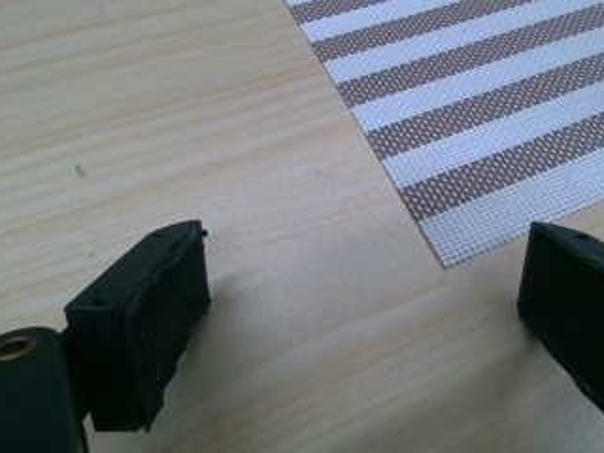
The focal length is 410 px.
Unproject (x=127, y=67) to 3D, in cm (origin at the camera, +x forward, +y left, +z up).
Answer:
(14.4, 6.0, 5.5)

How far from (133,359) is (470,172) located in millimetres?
98

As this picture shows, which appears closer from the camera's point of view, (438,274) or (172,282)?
(172,282)

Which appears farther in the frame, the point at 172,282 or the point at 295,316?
the point at 295,316

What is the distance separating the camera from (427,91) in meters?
0.132

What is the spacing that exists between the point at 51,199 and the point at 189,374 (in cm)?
6.6

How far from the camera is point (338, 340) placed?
9.6cm

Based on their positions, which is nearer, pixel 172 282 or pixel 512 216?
pixel 172 282

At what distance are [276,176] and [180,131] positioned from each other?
0.035 m

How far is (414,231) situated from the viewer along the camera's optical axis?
0.109m

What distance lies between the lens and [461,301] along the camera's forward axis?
0.099 m

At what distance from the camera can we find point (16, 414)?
5.2cm

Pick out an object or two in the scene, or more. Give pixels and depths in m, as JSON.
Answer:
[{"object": "placemat", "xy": [536, 104], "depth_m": 0.128}, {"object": "worktop", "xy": [121, 114], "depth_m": 0.134}]

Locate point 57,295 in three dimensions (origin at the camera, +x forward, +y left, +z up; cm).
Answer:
(10.6, 6.1, -1.7)

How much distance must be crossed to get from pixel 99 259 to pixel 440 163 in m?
0.098

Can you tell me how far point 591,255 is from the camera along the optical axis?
6.3cm

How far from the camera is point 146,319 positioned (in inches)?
2.76

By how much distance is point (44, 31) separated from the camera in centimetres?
15.5
